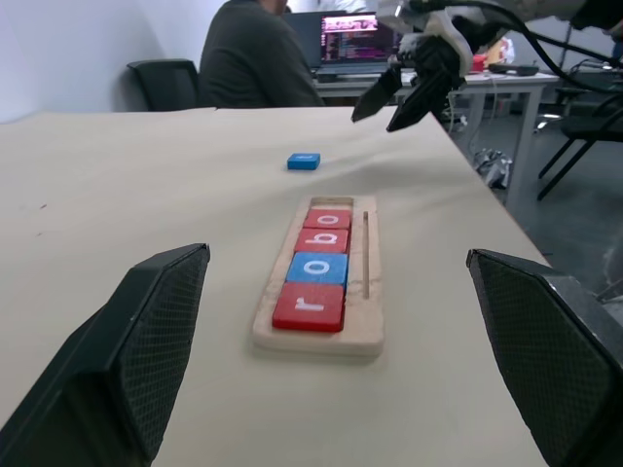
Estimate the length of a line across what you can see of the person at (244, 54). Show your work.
True span ≈ 28.9 cm
Opposite edges: (201, 54), (303, 54)
Apparent span = 303 - 201 = 102 px
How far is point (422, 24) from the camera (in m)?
0.344
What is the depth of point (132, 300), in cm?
6.6
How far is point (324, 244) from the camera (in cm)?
22.9
